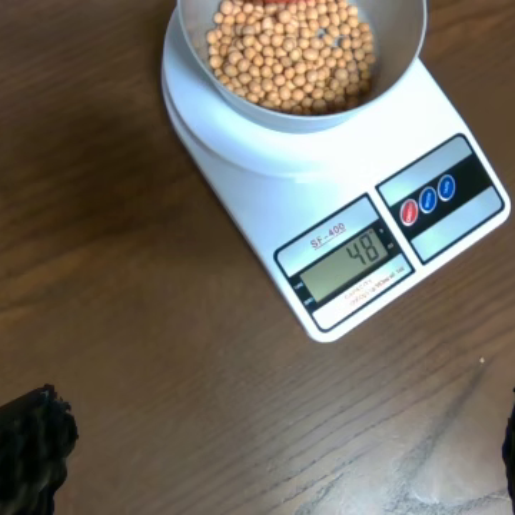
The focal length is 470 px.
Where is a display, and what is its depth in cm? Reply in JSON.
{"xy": [361, 255], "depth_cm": 27.2}
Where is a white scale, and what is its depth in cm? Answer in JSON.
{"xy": [361, 200], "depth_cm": 27.3}
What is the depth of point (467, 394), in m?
0.284
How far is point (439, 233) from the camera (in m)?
0.280
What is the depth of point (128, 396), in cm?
26.4
